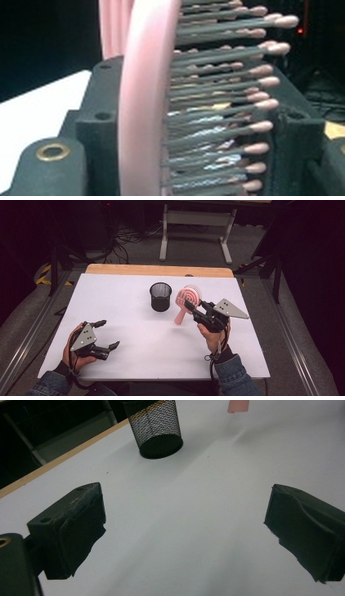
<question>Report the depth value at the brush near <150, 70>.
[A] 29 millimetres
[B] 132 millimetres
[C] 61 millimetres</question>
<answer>[C] 61 millimetres</answer>
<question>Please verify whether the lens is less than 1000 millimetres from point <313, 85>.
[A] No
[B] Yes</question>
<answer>[A] No</answer>
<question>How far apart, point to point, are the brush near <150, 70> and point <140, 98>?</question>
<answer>5 millimetres</answer>
